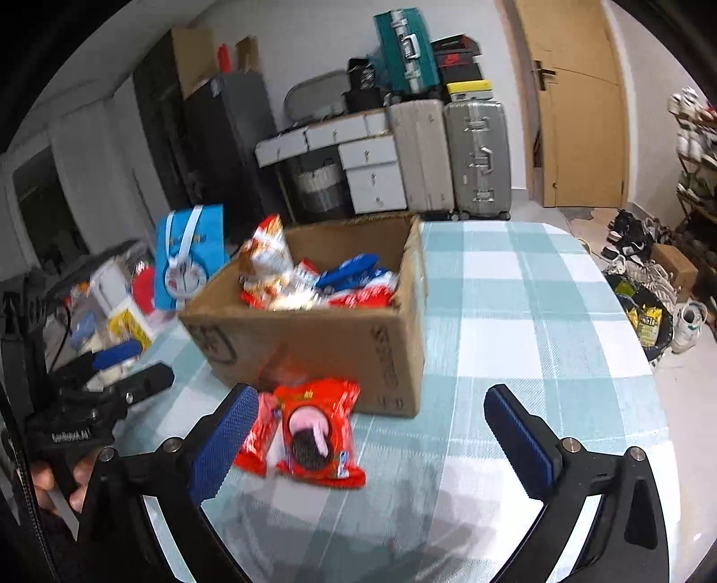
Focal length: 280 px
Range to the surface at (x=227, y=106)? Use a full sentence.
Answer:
The distance from the camera to the surface at (x=227, y=106) is 141.9 cm.
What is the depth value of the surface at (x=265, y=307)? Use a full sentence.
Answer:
The camera is separated from the surface at (x=265, y=307) by 25.3 cm.
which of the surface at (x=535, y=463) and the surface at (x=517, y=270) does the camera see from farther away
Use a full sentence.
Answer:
For the surface at (x=535, y=463) versus the surface at (x=517, y=270), the deeper object is the surface at (x=517, y=270).
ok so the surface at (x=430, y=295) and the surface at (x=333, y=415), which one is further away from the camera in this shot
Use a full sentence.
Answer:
Measured from the camera, the farther of the surface at (x=430, y=295) and the surface at (x=333, y=415) is the surface at (x=430, y=295).
